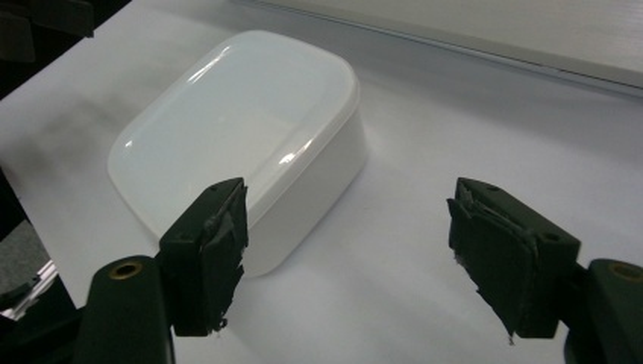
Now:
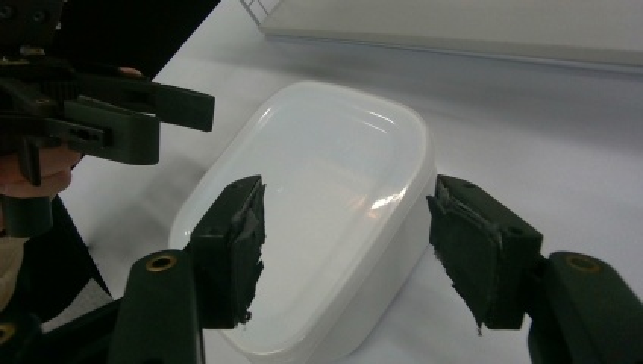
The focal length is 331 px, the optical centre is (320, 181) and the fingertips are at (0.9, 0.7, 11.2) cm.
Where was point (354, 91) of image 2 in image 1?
[299, 43]
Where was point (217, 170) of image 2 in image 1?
[158, 105]
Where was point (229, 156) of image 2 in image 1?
[173, 93]
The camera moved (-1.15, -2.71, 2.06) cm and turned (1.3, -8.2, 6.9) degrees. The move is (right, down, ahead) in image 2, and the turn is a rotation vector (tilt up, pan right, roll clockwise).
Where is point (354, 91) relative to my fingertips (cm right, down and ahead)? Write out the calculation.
In image 1: (299, 43)
Lens distortion: small
Without the rotation = (299, 43) rotated by (-1.3, 8.2, -6.9) degrees = (330, 53)
Disparity in y = 53 − 91 = -38 px
Pixels from centre = 53 − 181 = -128 px
Depth = (focal length × move down − pixels from centre × move ahead) / disparity = (331 × (-2.71) − (-128) × 2.06) / (-38) = (-897.01 − (-263.68)) / (-38) = -633.33 / (-38) = 16.7 cm
Right of the camera = (x − centre x) × depth / focal length = (354 − 320) × 16.7 / 331 = 1.7 cm
Down from the camera = (y − centre y) × depth / focal length = (91 − 181) × 16.7 / 331 = -4.5 cm
From the fingertips = (right, down, depth) − fingertips = (1.7, -4.5, 16.7) − (0.9, 0.7, 11.2) = (0.8, -5.2, 5.5) cm
Would closing now pinch that exact spot? no
